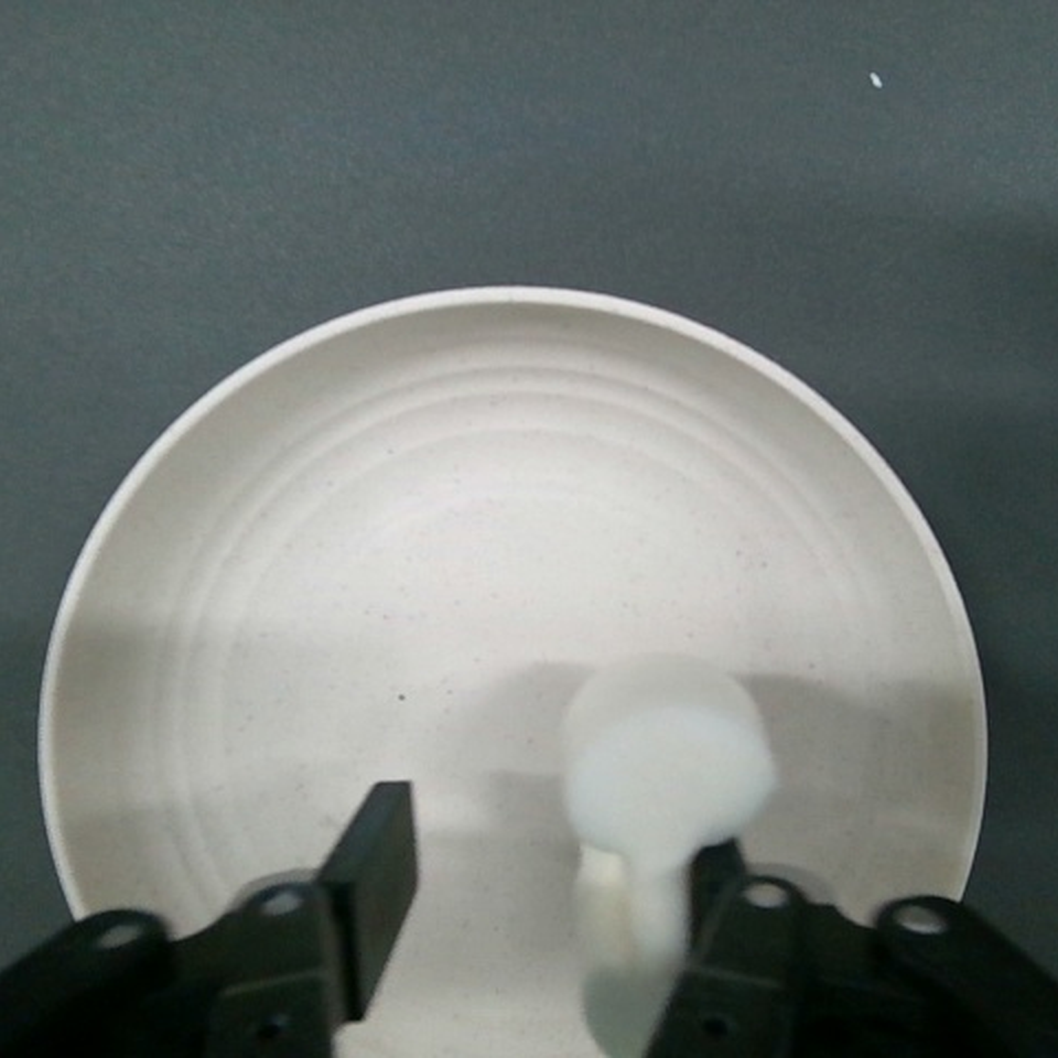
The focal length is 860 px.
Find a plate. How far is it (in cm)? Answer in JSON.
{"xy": [459, 501], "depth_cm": 19.4}
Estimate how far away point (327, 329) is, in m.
0.169
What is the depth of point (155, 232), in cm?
19.4
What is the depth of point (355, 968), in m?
0.124
